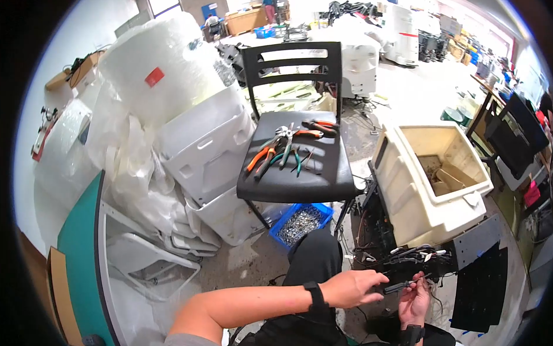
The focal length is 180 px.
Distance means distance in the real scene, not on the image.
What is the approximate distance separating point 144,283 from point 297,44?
5.308 feet

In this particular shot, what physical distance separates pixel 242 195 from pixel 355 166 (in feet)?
2.58

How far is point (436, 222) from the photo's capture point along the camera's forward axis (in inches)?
10.78

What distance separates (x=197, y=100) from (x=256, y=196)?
46.5cm

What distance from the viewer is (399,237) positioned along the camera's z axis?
42.6 centimetres

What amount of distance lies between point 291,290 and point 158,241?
0.63m

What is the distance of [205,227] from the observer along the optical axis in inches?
31.01

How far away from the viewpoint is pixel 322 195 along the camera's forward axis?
56.4 cm

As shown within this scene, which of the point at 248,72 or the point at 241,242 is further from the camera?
the point at 241,242

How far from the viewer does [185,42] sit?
0.49m

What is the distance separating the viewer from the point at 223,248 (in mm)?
930

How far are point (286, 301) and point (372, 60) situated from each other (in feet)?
4.95

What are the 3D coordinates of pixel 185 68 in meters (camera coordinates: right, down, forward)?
(-0.345, -0.393, 0.532)

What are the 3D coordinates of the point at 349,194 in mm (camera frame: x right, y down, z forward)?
(236, 70, 553)

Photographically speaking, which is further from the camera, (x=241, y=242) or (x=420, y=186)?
(x=241, y=242)

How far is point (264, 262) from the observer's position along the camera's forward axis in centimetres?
85.6

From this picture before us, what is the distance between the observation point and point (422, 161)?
0.58 metres

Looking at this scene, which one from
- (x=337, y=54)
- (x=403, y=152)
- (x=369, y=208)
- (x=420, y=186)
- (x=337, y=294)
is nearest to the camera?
(x=337, y=294)

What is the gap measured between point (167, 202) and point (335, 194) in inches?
24.40

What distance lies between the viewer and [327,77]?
0.64 meters

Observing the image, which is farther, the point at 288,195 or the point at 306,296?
the point at 288,195

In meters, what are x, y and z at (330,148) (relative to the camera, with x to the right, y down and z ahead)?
(0.198, -0.093, 0.644)

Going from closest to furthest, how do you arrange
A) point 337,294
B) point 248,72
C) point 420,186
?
point 337,294 → point 420,186 → point 248,72
